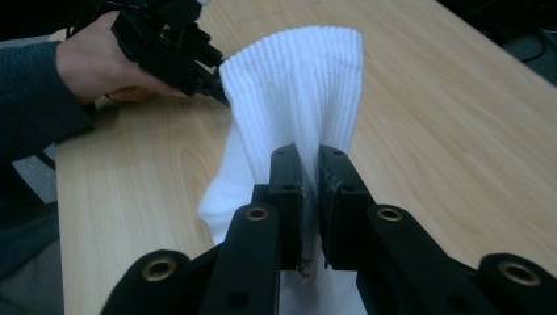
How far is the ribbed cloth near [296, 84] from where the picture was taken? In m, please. Maybe 0.106m.
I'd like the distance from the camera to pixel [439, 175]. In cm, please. Somewhere near 30.2cm.
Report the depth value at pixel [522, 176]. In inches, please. It's roughly 12.0in from the lens.
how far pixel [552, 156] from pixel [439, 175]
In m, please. It comes to 0.143m.
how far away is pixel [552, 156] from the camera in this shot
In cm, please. About 32.3cm.
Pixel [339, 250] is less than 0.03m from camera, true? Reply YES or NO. NO
